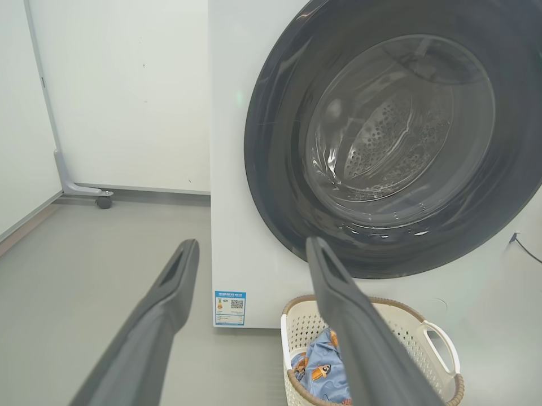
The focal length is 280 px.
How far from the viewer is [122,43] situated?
879mm

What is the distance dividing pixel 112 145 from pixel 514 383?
1.374 meters

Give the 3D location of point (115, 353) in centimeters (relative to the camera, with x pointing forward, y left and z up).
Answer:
(6.0, 3.6, -3.6)

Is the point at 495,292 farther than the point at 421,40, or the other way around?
the point at 495,292

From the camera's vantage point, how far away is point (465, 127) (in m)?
0.475

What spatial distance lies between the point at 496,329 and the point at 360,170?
24.90 inches

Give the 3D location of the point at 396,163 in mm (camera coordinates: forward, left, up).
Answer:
(532, -229, 72)

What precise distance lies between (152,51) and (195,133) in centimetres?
29.6

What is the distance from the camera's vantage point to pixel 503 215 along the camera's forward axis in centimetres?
48.9

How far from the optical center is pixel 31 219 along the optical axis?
90.8 centimetres

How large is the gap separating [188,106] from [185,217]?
17.12 inches

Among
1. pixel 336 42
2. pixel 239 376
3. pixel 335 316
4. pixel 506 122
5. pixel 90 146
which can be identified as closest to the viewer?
pixel 335 316

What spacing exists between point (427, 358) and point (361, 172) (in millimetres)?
375

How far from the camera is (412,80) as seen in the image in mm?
446

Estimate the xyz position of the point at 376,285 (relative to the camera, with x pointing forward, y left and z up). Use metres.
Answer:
(0.591, -0.221, -0.175)

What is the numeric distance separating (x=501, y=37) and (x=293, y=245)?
1.356 ft

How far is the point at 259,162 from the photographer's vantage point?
1.413ft

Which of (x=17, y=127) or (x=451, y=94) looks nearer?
(x=451, y=94)

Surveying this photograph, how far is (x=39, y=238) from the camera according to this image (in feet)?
2.891

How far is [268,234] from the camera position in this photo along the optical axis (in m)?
0.517

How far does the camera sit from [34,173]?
0.895 meters

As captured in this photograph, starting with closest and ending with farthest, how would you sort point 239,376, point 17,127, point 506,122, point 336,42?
point 336,42 → point 506,122 → point 239,376 → point 17,127

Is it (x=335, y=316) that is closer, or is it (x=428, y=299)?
(x=335, y=316)
